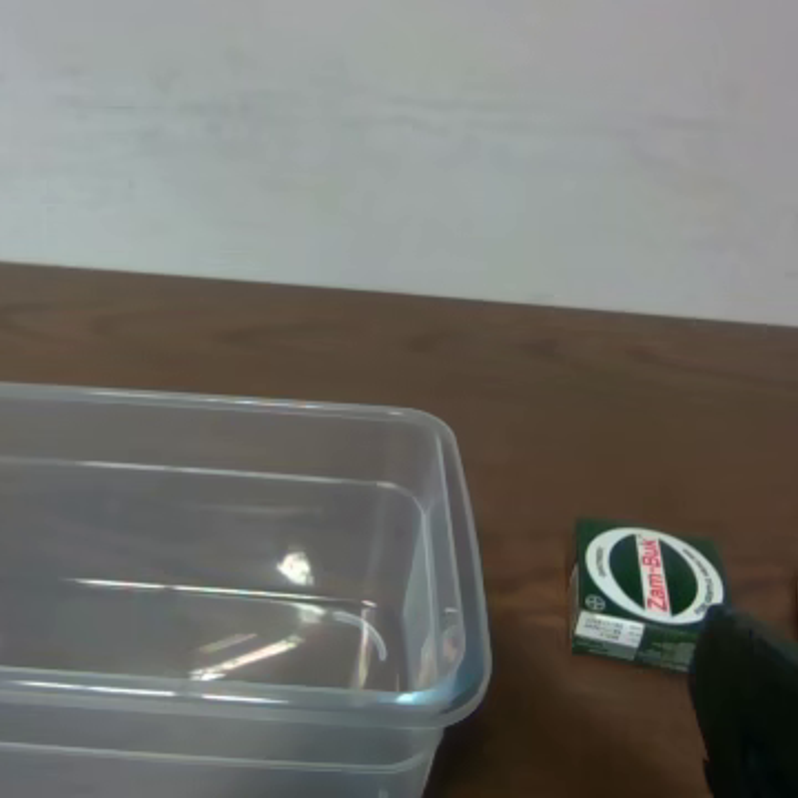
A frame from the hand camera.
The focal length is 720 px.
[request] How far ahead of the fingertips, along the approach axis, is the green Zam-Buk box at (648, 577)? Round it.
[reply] It's 0.17 metres.
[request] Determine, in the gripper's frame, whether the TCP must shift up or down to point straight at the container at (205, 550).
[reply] Go down.
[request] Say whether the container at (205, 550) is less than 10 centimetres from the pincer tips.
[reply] no
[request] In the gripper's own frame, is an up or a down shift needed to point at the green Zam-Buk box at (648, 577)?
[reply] It's down.
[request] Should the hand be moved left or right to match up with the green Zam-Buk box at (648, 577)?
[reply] I'm going with right.
